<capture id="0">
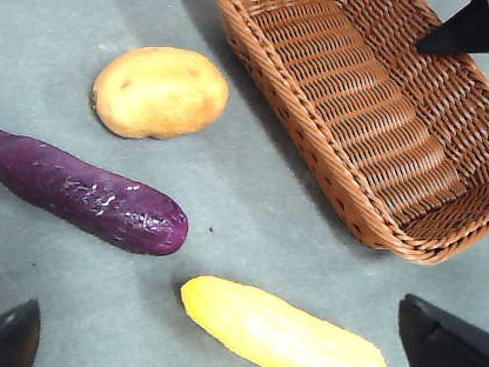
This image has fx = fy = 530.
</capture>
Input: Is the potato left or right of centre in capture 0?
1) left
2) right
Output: 1)
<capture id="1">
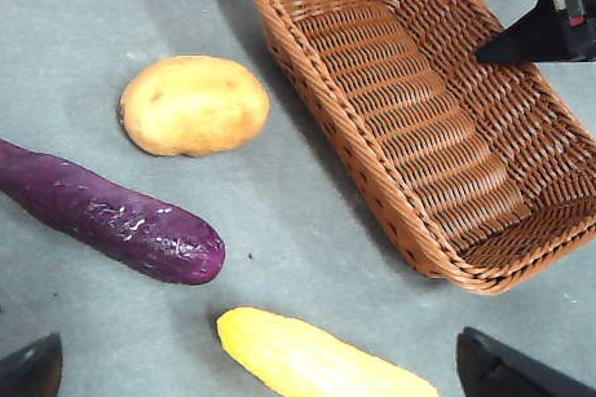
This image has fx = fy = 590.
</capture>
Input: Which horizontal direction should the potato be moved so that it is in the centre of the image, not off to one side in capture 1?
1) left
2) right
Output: 2)
